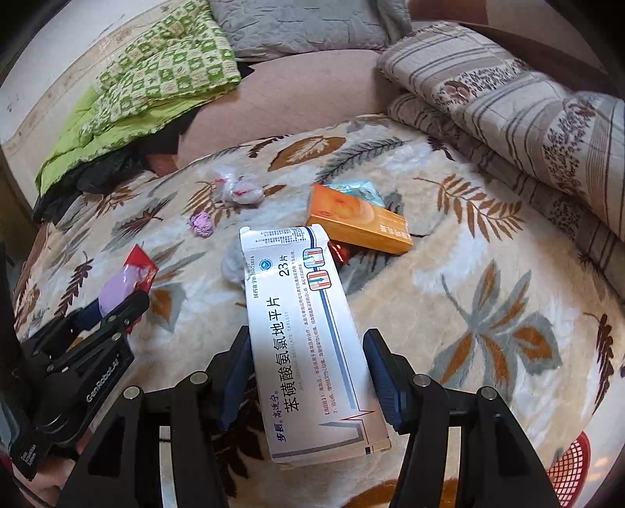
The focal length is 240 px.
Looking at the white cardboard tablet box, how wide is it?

5.0 cm

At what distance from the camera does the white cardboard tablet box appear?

10.6 cm

